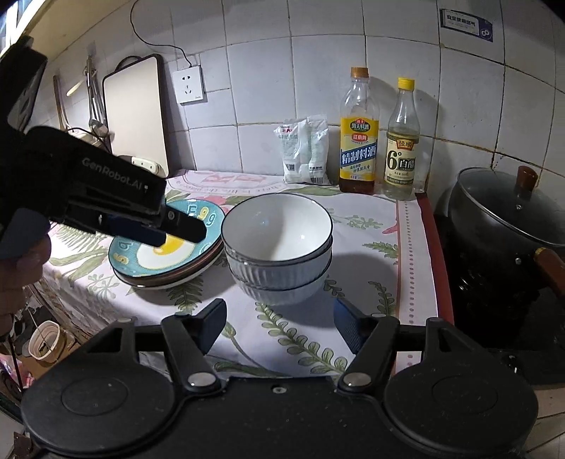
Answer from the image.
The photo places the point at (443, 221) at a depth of 0.501 m.
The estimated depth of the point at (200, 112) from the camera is 0.585 m.
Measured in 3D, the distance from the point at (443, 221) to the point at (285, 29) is 0.531 m.
